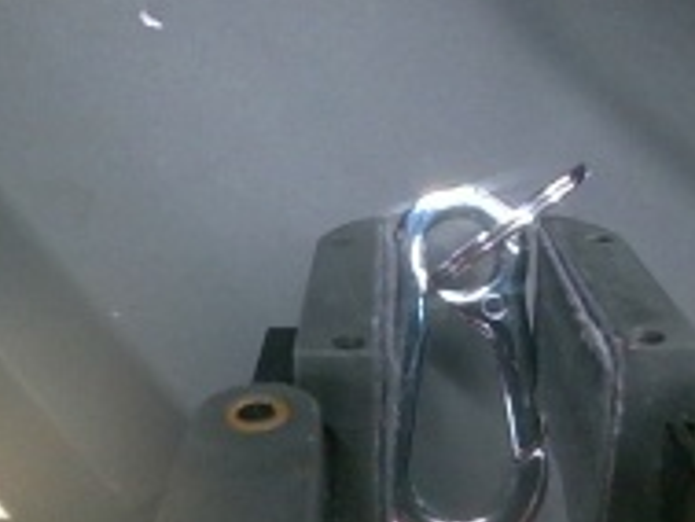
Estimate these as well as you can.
**Question:** What's the camera's distance to the spot at x=307, y=240?
**Answer:** 13.8 cm

**Question:** For the spot at x=60, y=270 and the spot at x=590, y=354, which is farther from the camera?
**Answer:** the spot at x=60, y=270

**Question:** dist the spot at x=12, y=82 to the spot at x=307, y=240?
**Answer:** 5.8 cm

